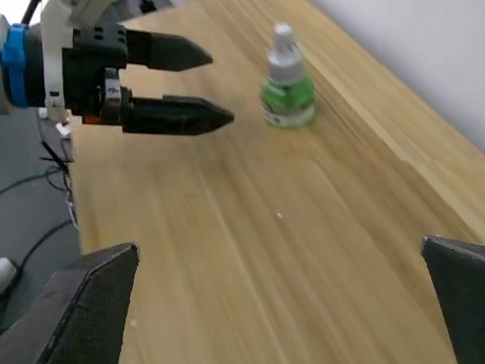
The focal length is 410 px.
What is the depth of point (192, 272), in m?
0.277
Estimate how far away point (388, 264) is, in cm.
25.8
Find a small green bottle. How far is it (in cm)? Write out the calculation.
Pixel: (287, 92)
Opposite edges: (287, 24), (287, 129)
Size in pixels = 129 − 24 = 105 px
True size ≈ 8.1 cm
Distance = focal length × true size ÷ size in pixels = 410 × 8.1 ÷ 105 = 31.6 cm
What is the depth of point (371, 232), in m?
0.273
